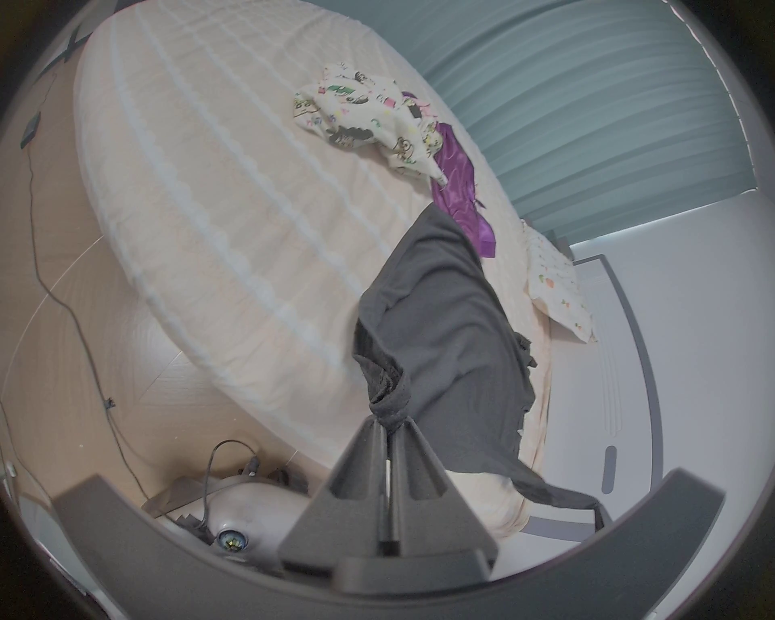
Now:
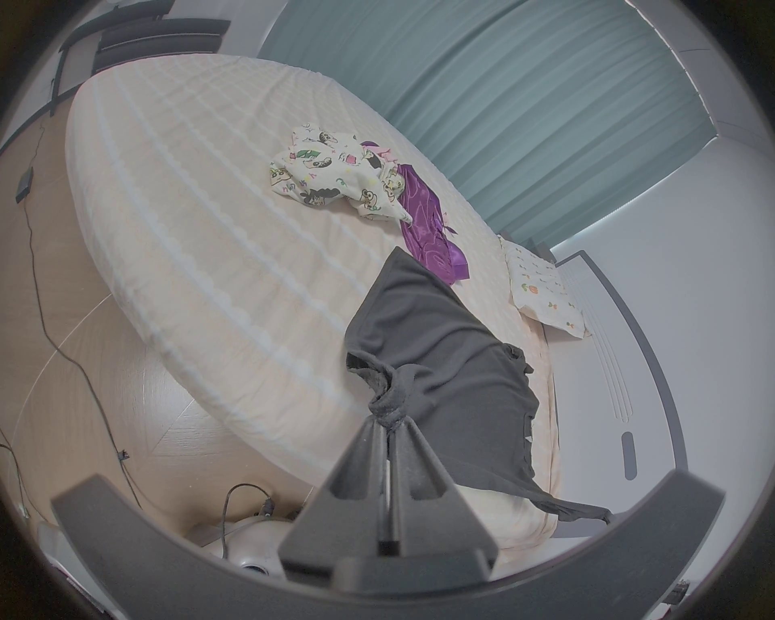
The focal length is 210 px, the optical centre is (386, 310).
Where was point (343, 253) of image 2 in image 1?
[368, 204]
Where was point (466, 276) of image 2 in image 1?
[492, 255]
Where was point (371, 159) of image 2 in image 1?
[411, 107]
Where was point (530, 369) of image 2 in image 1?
[534, 364]
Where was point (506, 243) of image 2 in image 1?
[529, 229]
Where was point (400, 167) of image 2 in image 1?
[438, 125]
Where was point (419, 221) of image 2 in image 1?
[452, 185]
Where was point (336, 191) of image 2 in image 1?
[368, 133]
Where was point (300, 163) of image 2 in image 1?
[331, 97]
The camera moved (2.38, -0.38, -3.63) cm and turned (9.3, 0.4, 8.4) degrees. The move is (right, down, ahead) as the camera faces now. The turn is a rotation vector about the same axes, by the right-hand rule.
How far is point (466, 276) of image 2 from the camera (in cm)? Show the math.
Match in image 1: (492, 255)
Lens distortion: too large to triangulate
Depth ≈ 48.8 cm
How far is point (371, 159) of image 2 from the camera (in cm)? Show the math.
Match in image 1: (411, 107)
Lens distortion: too large to triangulate
Depth ≈ 35.7 cm
